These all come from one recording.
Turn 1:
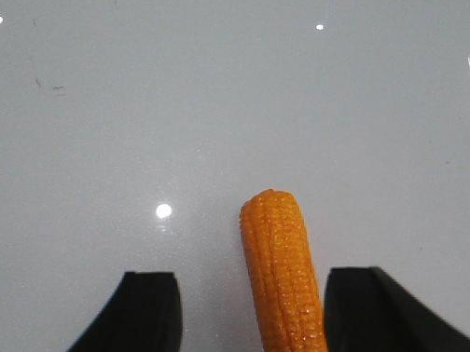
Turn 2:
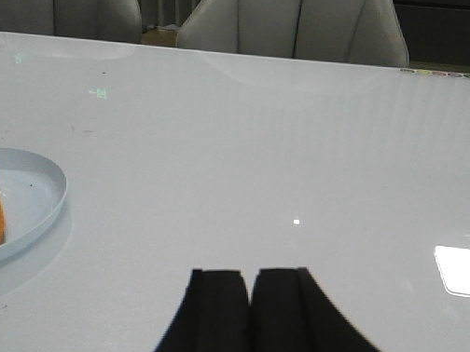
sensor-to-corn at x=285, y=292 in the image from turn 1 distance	27.3 centimetres
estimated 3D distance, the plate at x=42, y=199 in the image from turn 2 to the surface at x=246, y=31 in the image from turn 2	69.4 centimetres
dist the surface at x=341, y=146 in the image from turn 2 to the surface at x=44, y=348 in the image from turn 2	39.3 centimetres
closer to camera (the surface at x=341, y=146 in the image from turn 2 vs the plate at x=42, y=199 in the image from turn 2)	the plate at x=42, y=199 in the image from turn 2
